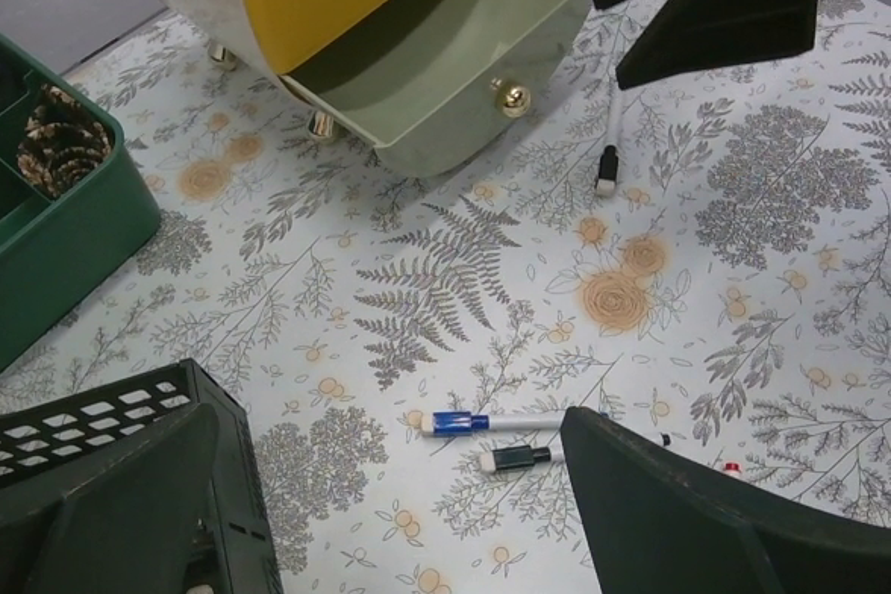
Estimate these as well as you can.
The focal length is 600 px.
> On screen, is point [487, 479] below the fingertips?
yes
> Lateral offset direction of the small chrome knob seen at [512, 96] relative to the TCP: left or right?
right
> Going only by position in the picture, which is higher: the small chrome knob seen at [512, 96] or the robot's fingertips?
the small chrome knob seen at [512, 96]
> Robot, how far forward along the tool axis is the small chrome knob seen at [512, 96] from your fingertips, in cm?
approx. 29.4 centimeters
